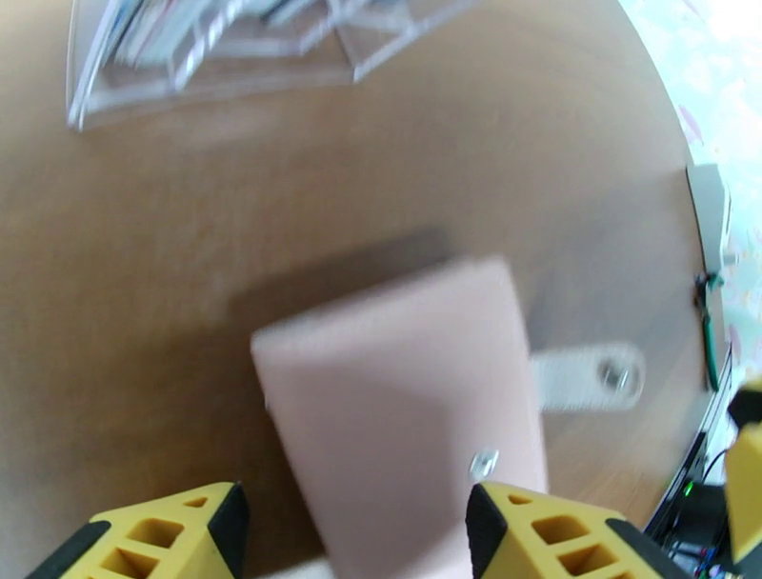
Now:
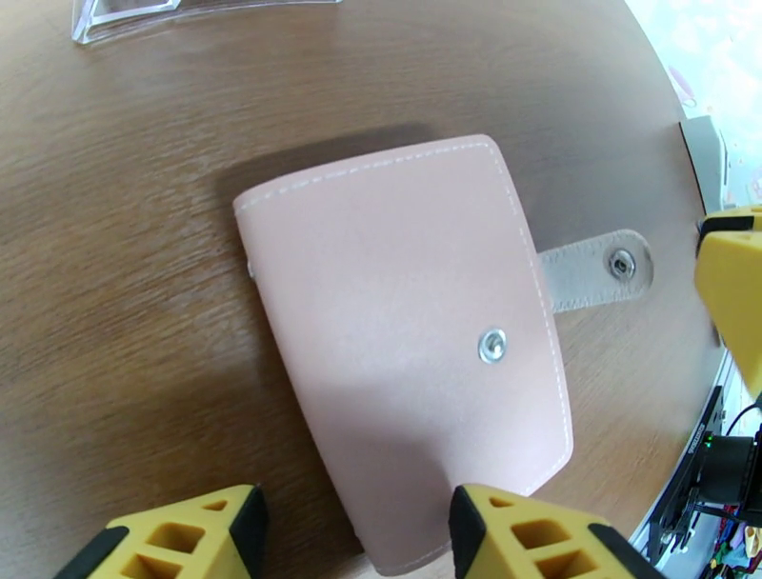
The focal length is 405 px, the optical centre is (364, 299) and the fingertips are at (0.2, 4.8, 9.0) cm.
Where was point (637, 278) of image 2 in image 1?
[626, 390]
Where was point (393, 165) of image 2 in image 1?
[408, 311]
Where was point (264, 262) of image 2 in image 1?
[280, 405]
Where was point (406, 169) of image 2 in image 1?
[420, 314]
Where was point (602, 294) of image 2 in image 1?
[591, 402]
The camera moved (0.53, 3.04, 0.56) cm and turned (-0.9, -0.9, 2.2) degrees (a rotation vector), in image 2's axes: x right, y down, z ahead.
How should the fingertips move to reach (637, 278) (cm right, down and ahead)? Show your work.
In image 1: (626, 390)
Lens distortion: too large to triangulate
Depth by eye ≈ 9.2 cm
Right of the camera ≈ 7.6 cm
Down from the camera ≈ -0.6 cm
Offset = (right, down, depth) - fingertips = (7.6, -0.6, 9.2) - (0.2, 4.8, 9.0) = (7.4, -5.4, 0.2) cm
Between the fingers? no
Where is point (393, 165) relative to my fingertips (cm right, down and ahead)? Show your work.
In image 1: (408, 311)
Lens distortion: small
Without the rotation = (408, 311) rotated by (0.9, 0.9, -2.2) degrees = (415, 303)
Shift in y = 303 - 165 = 138 px
Pixels from centre = 303 - 299 = 4 px
Depth = (focal length × move down - pixels from centre × move ahead) / shift = (405 × 3.04 - 4 × 0.56) / 138 = (1231.2 - 2.24) / 138 = 1228.96 / 138 = 8.9 cm
Right of the camera ≈ 0.7 cm
Down from the camera ≈ -3.1 cm
Offset = (right, down, depth) - fingertips = (0.7, -3.1, 8.9) - (0.2, 4.8, 9.0) = (0.5, -7.9, -0.1) cm
Between the fingers? no
